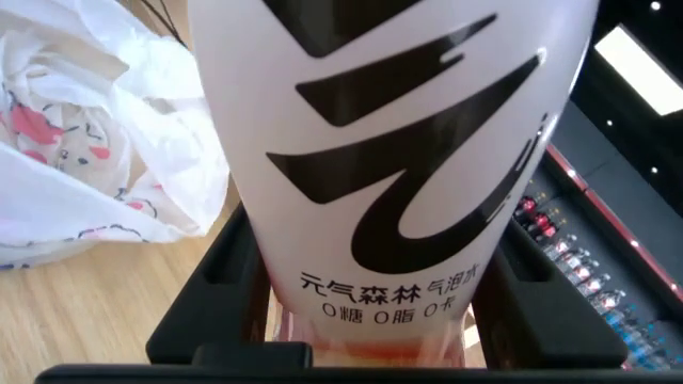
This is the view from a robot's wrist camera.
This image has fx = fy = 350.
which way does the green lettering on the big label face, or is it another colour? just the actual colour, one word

Black

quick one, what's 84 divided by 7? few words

it's 12

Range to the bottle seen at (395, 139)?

around 5 centimeters

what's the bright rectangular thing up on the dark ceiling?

a ceiling light

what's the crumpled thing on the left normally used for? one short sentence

It's normally used for carrying things.

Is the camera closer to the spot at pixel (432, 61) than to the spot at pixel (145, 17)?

yep

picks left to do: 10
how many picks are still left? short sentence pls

There are 10 picks left.

